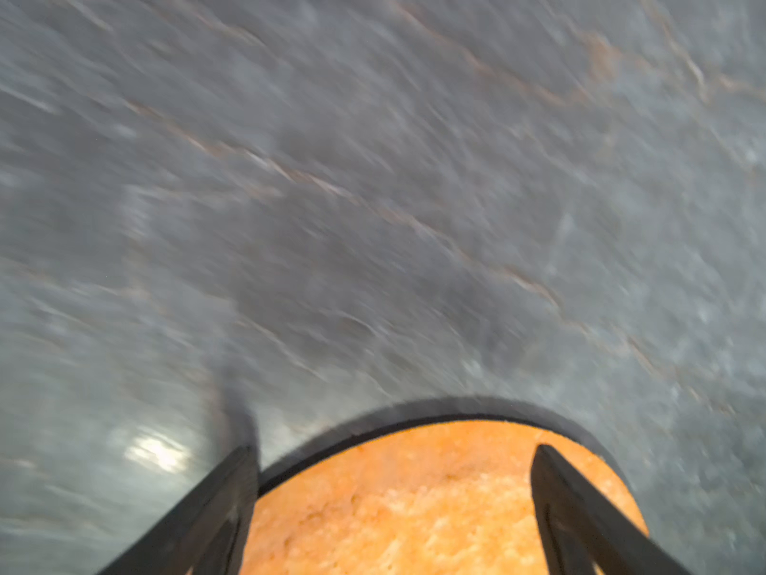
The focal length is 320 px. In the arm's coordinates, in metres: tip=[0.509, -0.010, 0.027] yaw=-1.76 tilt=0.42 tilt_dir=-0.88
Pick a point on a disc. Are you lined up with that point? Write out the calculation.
Disc: at (420, 508)
Going straight down, the gripper lands at: (379, 456)
Error right in the picture ≈ 0.013 m
Error up in the picture ≈ -0.021 m
Picture right, in the arm's axes = (cos(yaw), sin(yaw)) = (cos(-1.76), sin(-1.76)) = (-0.188, -0.982)
Picture up, in the arm's axes = (-sin(yaw), cos(yaw)) = (0.982, -0.188)
Move = error right × picture right + error up × picture up = 0.013 × (-0.188, -0.982) + (-0.021) × (0.982, -0.188) = (-0.023, -0.009) m
New position = tip + move = (0.509, -0.010) + (-0.023, -0.009) = (0.486, -0.019) m
Distance to move = √((-0.023)² + (-0.009)²) = 0.025 m
Lined up (within 0.02 m)? 0.025 ≥ 0.02, so no
